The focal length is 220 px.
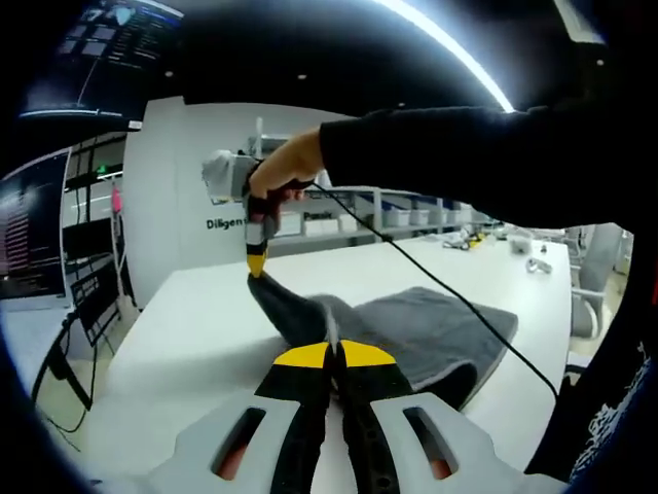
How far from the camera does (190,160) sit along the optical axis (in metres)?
2.095

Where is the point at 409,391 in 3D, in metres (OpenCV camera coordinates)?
(0.028, 0.053, 0.063)

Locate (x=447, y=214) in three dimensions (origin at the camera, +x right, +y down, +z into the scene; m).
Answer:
(2.146, -0.594, 3.665)

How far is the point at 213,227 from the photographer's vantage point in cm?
236.6

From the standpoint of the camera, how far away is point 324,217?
10.247 ft

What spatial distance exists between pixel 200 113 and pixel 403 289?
300.7 cm

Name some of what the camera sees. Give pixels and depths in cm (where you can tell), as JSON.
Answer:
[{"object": "black sleeve", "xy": [464, 155]}, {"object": "white bench", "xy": [195, 320], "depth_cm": 41.9}, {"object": "black cable", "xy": [453, 293]}]

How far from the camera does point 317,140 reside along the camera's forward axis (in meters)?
0.234

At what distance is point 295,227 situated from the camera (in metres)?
2.550

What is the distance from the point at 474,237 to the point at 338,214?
2.122 m

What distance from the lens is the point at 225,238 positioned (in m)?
2.463

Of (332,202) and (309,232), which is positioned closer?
(309,232)

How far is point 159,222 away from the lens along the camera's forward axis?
6.315 feet

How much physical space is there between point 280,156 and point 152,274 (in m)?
2.661

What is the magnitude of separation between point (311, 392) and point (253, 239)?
0.825 ft

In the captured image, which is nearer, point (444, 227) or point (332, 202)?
point (332, 202)

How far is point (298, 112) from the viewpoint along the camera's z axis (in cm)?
273.8

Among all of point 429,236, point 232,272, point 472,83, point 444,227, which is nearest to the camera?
point 232,272
